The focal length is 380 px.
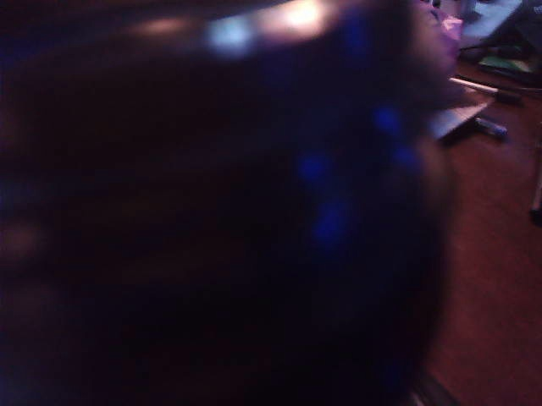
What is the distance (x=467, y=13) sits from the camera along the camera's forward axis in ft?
1.623

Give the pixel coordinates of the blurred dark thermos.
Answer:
[212, 219]

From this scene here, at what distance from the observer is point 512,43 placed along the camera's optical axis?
454 mm

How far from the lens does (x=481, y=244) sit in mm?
258

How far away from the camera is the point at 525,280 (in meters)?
0.234

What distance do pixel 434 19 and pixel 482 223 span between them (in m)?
0.219

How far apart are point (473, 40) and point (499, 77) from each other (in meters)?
0.063

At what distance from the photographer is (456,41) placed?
36.3cm

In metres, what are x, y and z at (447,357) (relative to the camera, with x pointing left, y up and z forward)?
(-0.090, -0.082, 0.203)

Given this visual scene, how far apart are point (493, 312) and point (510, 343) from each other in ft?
0.063

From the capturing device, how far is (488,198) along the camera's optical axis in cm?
29.0

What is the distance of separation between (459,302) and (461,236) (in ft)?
0.181

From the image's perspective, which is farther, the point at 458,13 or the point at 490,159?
the point at 458,13

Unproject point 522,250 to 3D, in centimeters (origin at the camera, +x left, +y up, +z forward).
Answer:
(-16.0, -3.2, 25.1)

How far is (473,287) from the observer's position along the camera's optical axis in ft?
0.766

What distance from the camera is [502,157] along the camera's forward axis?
1.069ft
